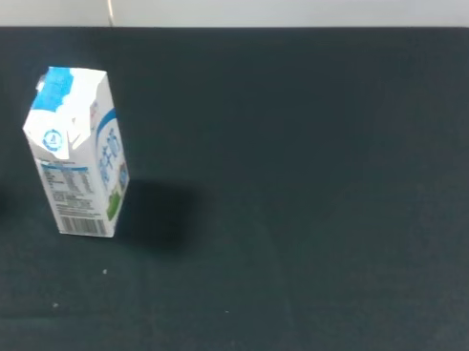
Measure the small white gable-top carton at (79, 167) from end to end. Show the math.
Real size ≈ 12.5 cm
Opposite edges: (58, 67), (93, 234)
Size in the image = √((93 - 58)² + (234 - 67)²) = 171 px
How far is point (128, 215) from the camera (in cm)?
46.8
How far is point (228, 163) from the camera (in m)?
0.51
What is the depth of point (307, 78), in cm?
59.2
